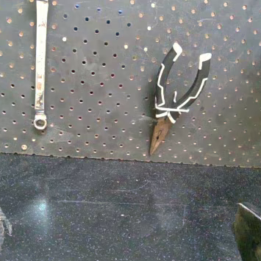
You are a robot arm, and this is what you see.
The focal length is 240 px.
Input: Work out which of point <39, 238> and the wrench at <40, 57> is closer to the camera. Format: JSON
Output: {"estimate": "point <39, 238>"}
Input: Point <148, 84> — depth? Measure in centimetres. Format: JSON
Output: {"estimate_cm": 33.0}
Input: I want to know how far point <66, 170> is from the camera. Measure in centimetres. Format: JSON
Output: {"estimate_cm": 33.3}
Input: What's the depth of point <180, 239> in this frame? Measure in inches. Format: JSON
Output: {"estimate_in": 10.7}
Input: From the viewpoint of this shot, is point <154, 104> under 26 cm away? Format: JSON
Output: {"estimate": false}
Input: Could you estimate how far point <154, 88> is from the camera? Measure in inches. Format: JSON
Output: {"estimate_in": 13.1}
